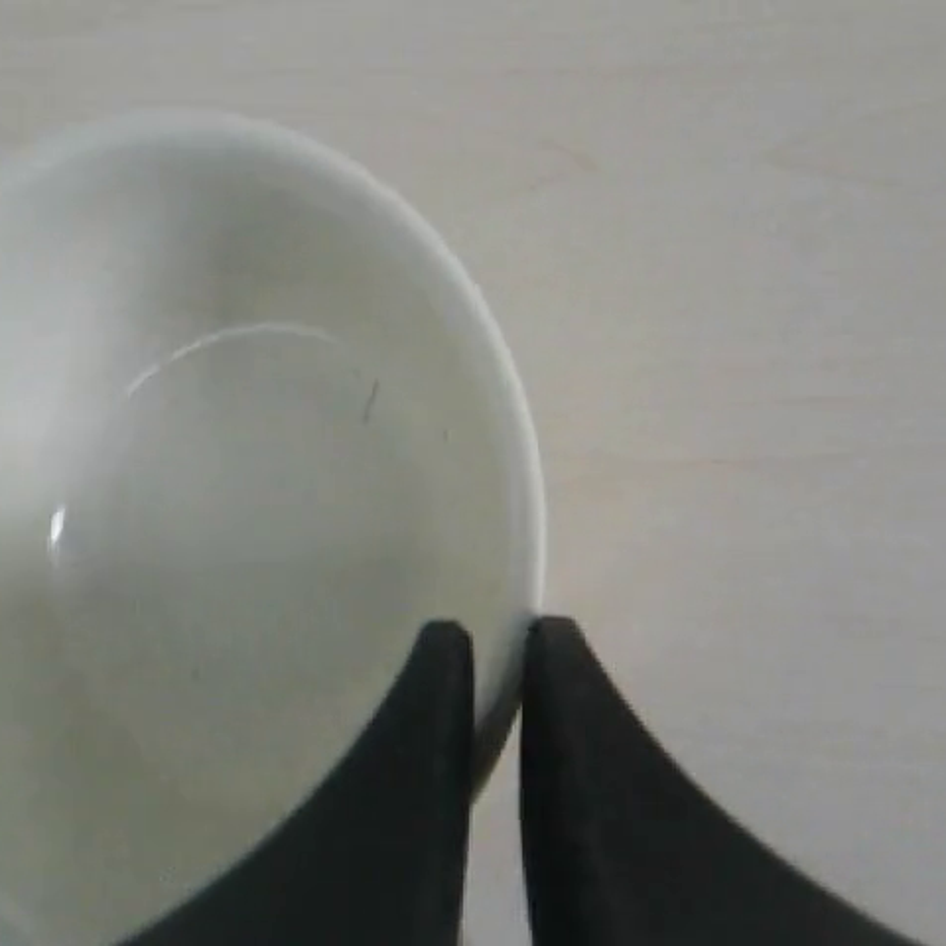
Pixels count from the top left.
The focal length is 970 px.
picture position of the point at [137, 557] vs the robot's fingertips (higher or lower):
Higher
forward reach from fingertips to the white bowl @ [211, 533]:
5.9 cm
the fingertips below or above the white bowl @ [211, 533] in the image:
Below
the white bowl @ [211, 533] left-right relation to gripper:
Left
